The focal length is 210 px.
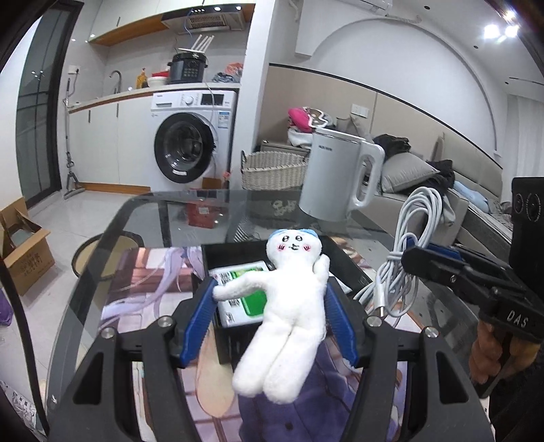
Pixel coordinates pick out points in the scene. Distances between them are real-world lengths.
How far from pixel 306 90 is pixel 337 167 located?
1547 millimetres

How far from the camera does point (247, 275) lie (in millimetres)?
113

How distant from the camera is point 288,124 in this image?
5.612ft

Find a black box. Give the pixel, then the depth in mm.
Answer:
(343, 258), 262 mm

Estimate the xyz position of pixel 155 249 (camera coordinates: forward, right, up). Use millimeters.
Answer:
(322, -201, -41)

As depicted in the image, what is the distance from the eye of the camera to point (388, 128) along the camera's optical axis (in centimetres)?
167.0

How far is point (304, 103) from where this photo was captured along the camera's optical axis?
162.2 cm

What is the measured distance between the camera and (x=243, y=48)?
138.2 cm

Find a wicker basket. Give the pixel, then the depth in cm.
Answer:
[272, 170], 110.3 cm

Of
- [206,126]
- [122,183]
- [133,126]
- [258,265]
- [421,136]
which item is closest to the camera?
[258,265]

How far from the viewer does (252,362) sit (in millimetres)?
72

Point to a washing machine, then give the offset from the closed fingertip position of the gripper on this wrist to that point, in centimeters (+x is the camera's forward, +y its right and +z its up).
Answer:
(190, 139), offset (121.7, -58.0, 66.1)

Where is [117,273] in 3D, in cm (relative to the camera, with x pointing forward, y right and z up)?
(25.5, -23.8, -7.3)

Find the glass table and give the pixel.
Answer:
(163, 211)

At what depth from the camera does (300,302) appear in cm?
9.7

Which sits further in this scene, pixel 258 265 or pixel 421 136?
pixel 421 136

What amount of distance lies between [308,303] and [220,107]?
136.4 cm

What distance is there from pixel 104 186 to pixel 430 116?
345.0 cm

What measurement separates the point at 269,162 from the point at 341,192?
1019 millimetres

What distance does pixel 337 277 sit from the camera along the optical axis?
0.890 ft

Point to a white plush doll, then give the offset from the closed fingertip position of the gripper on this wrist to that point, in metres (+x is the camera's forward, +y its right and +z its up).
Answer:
[289,306], offset (-0.036, 0.009, -0.004)

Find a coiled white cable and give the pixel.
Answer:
(415, 221)

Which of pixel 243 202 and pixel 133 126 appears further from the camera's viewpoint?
pixel 133 126
